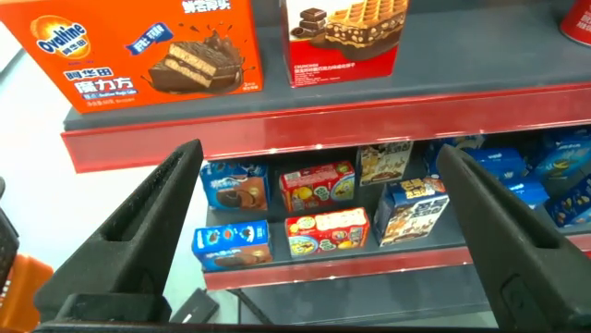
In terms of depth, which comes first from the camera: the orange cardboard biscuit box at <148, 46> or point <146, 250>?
point <146, 250>
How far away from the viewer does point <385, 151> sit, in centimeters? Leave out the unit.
60.9
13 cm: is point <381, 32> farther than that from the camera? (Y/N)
Y
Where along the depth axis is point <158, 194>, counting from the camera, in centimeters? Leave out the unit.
9.5
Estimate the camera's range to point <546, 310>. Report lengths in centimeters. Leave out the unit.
7.0
